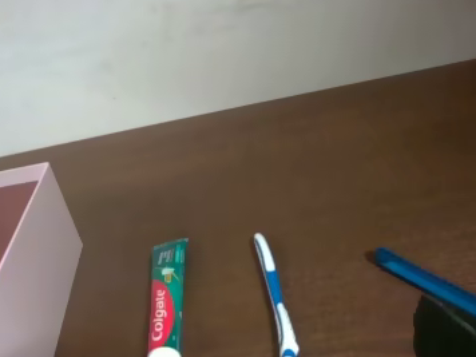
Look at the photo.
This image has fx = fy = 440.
Input: Seen from the camera, does reaching the toothpaste tube @ (165, 314) from its right put the hand between the blue-white toothbrush @ (274, 314) and the toothpaste tube @ (165, 314)?
Output: yes
Input: Reading the scene right to left like a line of text, which comes first, the blue-white toothbrush @ (274, 314) or the toothpaste tube @ (165, 314)?
Output: the blue-white toothbrush
